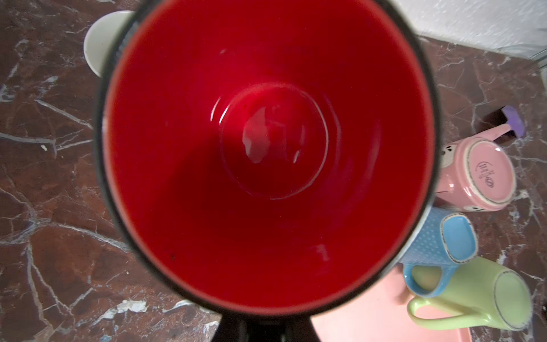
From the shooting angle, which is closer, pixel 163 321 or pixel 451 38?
pixel 163 321

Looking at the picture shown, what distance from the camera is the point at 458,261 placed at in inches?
8.21

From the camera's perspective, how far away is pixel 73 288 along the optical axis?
22.1 cm

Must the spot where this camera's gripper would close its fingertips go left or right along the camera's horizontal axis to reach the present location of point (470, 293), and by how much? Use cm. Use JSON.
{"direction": "right", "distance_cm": 23.3}

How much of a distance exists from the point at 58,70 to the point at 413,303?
0.587 m

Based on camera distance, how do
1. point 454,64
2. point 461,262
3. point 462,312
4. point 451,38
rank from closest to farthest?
1. point 461,262
2. point 462,312
3. point 454,64
4. point 451,38

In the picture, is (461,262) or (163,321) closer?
(461,262)

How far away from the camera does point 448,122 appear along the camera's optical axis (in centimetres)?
39.5

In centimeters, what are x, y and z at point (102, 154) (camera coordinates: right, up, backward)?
(-5.0, 0.4, -5.6)

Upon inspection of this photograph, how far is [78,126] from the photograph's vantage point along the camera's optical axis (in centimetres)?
25.5

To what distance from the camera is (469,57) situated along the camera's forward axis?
0.449 metres

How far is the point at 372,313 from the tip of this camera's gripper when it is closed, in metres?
0.280

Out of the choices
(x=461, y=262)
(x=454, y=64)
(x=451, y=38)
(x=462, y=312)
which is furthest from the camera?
(x=451, y=38)

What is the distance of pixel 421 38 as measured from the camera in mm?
430

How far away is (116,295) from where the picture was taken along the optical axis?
8.96 inches

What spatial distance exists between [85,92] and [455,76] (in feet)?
2.273

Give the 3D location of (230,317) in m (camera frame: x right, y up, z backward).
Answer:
(-0.013, -0.043, -0.060)

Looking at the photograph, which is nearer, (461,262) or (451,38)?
(461,262)

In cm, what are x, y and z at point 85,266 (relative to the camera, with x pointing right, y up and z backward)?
(-22.2, -10.7, -22.7)

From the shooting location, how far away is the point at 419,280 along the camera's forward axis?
27.4 cm

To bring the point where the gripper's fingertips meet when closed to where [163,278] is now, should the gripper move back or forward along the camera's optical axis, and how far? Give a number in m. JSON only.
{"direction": "back", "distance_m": 0.036}

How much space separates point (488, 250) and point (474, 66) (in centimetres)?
38.5

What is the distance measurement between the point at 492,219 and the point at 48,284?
0.695 m

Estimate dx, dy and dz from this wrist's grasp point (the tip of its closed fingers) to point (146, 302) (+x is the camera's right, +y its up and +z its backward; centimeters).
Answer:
(-15.3, -9.9, -13.8)

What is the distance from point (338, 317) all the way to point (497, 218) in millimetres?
375

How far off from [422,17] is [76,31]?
2.139 ft

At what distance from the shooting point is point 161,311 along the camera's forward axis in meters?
0.233
